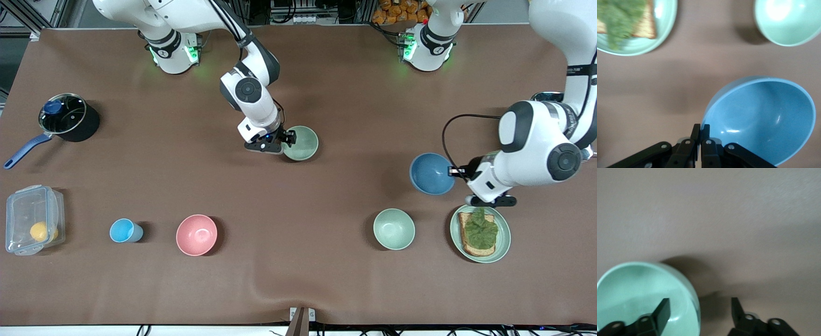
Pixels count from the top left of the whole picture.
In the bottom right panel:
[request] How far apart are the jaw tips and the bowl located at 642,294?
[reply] around 9.4 cm
